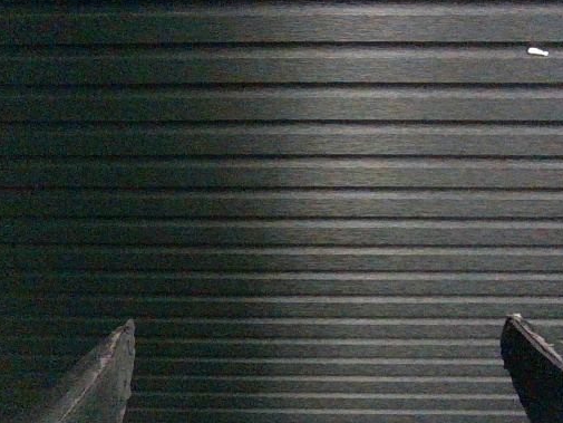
Operator: The spot at pixel (66, 38) — depth?
Robot: 26.9 cm
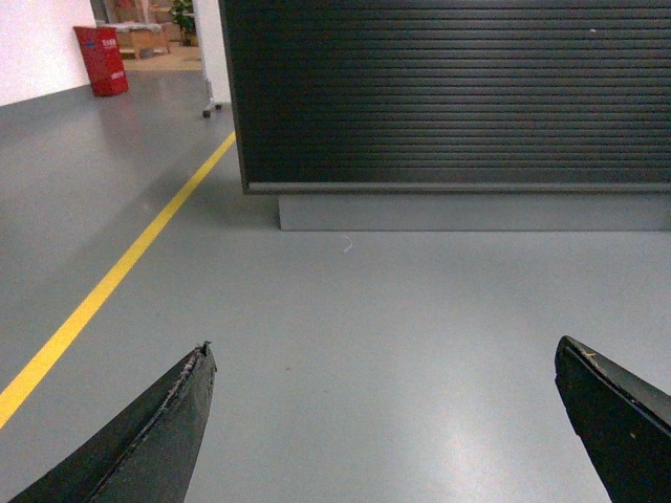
Operator: The spot at pixel (346, 99) — depth?
Robot: 112.8 cm
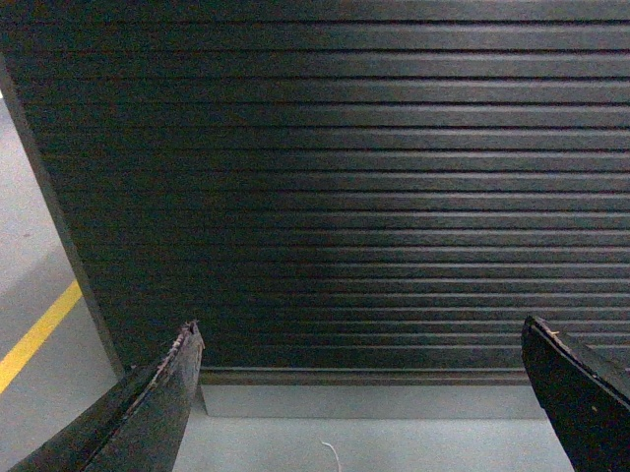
Operator: The spot at pixel (123, 447) — depth?
Robot: 6.9 cm
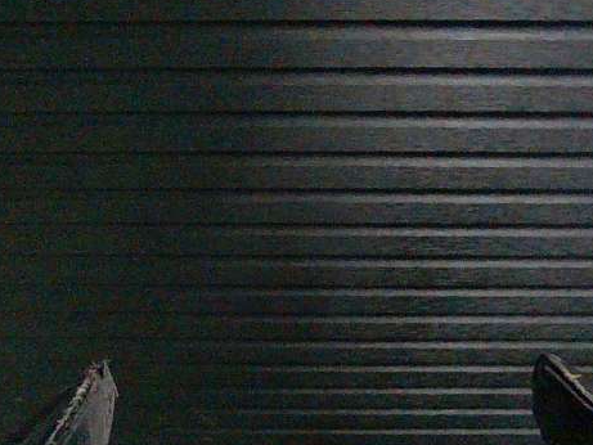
Operator: The spot at pixel (308, 37) — depth?
Robot: 26.4 cm
